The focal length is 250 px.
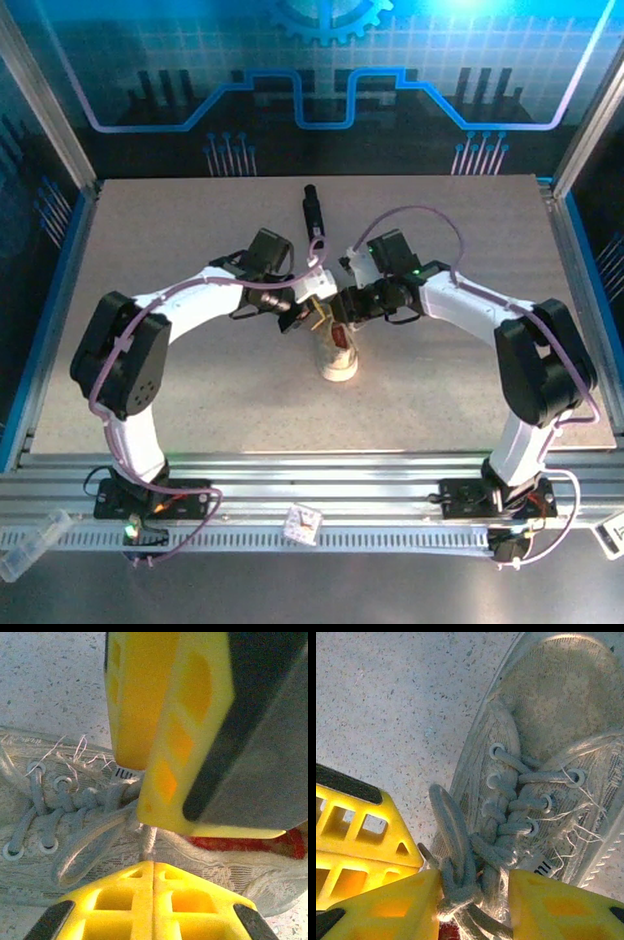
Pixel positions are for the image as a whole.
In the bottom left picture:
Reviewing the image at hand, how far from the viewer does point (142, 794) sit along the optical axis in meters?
0.07

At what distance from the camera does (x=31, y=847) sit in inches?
4.45

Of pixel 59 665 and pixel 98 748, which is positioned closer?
pixel 98 748

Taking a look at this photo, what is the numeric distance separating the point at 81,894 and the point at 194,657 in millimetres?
63

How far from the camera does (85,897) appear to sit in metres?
0.07

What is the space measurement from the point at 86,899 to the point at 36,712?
0.515ft

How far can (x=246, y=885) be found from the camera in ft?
0.38

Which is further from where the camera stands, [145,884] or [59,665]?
[59,665]

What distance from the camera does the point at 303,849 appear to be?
0.13 meters

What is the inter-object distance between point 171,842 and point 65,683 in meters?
0.15

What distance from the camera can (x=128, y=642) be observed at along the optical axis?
6.7 centimetres

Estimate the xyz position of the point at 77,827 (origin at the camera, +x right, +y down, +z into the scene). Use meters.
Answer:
(-0.034, 0.018, 0.110)

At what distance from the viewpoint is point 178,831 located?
0.184ft

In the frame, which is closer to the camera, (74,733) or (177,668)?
(177,668)

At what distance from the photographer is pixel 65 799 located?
0.375 feet

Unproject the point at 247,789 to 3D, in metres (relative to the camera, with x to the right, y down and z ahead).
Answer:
(0.016, 0.001, 0.042)

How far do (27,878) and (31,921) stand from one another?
0.166 ft
